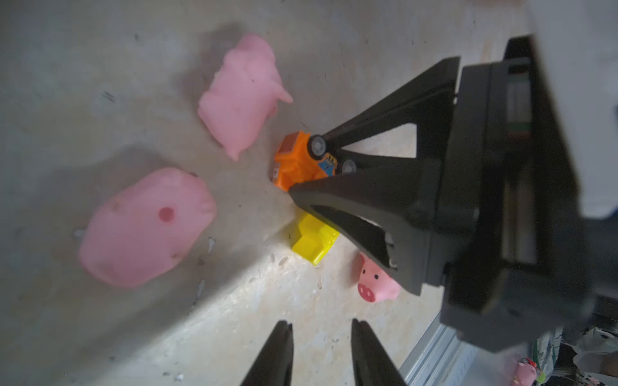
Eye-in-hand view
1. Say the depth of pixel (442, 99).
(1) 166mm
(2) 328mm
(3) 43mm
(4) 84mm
4
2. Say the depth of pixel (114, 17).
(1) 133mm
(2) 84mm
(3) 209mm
2
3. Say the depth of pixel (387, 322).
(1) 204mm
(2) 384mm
1
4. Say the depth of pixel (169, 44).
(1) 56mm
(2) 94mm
2
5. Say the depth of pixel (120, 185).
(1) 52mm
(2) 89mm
2
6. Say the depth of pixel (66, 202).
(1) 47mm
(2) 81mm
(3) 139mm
2
